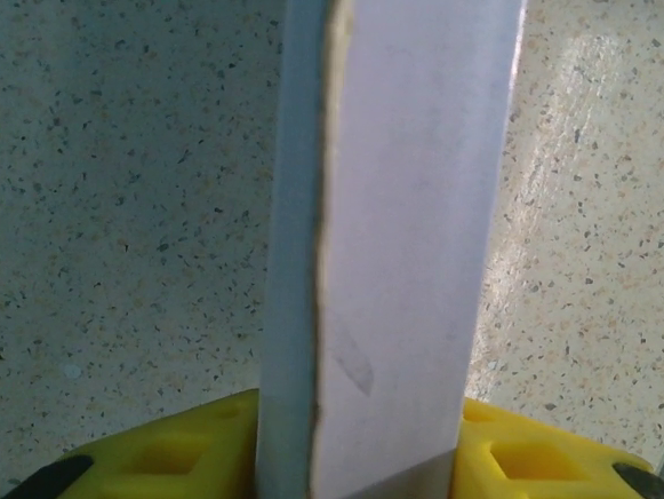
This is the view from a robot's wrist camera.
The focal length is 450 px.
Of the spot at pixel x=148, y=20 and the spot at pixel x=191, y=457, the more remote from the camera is the spot at pixel x=148, y=20.
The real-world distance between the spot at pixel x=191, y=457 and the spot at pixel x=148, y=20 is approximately 175 mm.
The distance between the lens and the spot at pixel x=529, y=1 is 179 mm.
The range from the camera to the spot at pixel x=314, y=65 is 54 mm.
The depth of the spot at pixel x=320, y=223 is 55 mm.
